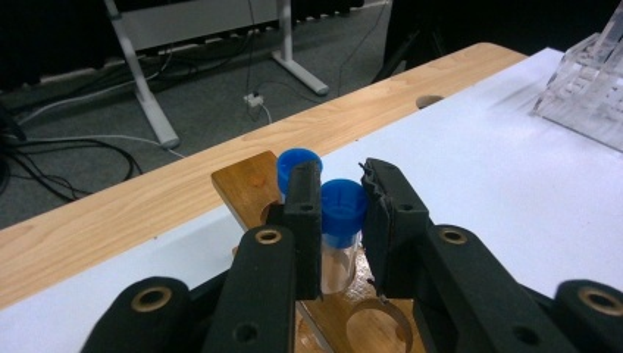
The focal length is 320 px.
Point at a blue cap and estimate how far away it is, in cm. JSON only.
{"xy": [344, 202], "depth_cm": 9.3}
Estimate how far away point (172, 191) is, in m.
0.295
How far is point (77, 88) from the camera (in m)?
1.563
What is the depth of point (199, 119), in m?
1.412
